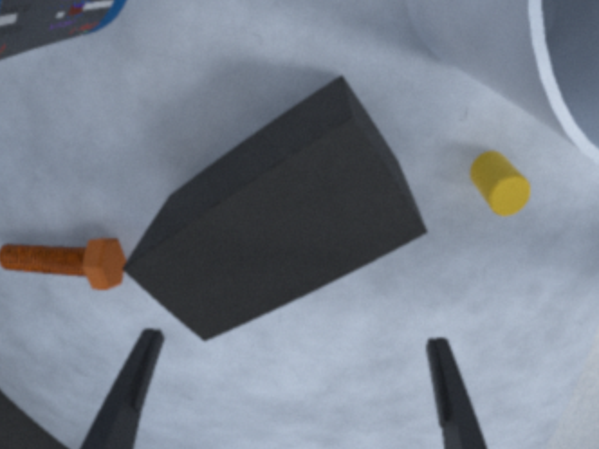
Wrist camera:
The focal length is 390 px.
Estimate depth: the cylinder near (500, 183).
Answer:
Approx. 164mm
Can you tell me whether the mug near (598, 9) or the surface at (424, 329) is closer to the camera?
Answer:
The mug near (598, 9)
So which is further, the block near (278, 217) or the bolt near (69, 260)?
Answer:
The bolt
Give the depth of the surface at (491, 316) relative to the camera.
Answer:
Approx. 256mm
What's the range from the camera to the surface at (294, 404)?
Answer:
Approx. 328mm
